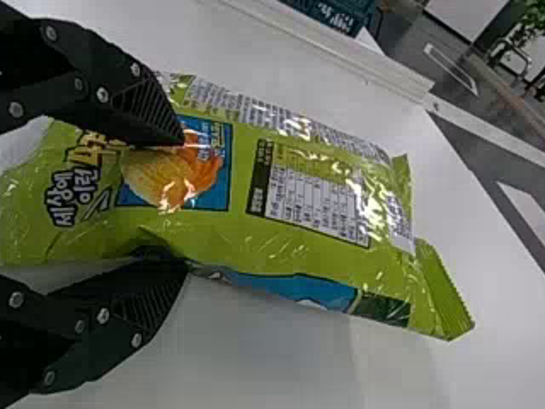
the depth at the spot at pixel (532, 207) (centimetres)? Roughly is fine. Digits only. 301
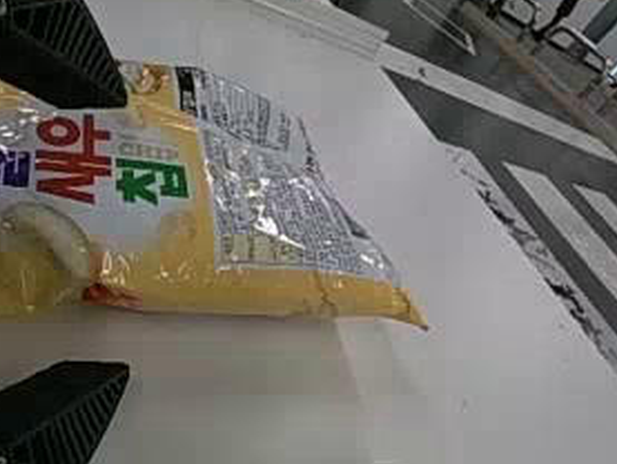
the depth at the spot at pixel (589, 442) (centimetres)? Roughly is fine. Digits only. 34
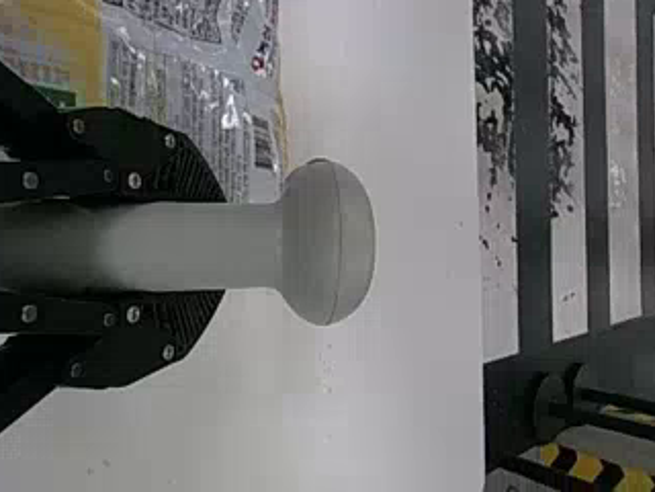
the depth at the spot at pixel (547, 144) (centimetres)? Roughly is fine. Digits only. 211
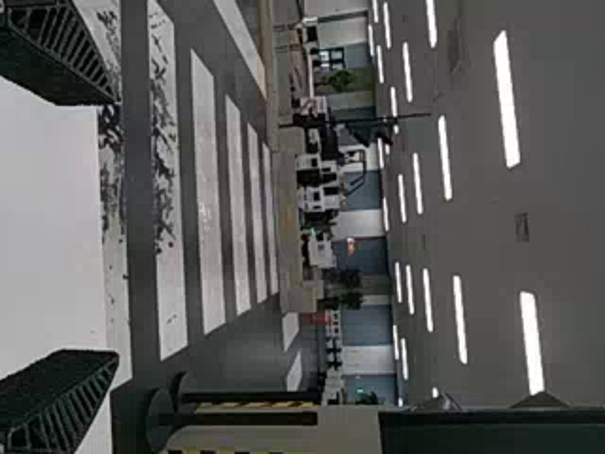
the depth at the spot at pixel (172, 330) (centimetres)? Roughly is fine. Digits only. 250
